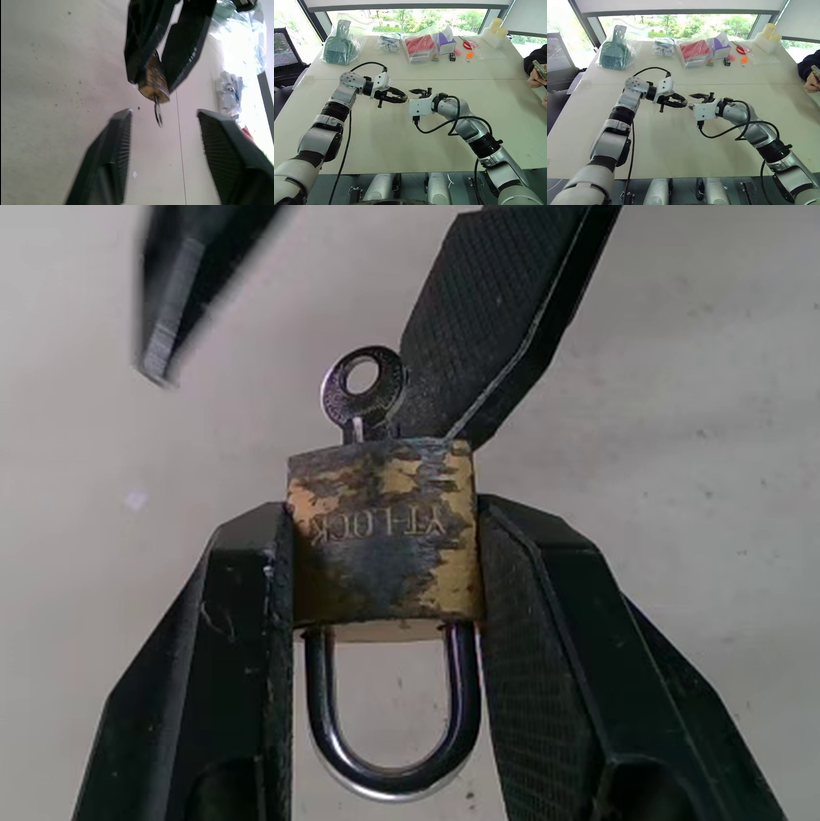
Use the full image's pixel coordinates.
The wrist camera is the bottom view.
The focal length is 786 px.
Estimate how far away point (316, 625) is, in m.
0.091
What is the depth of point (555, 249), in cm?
10.9
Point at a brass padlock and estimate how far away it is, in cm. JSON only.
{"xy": [383, 530], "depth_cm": 9.0}
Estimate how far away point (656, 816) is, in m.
0.059
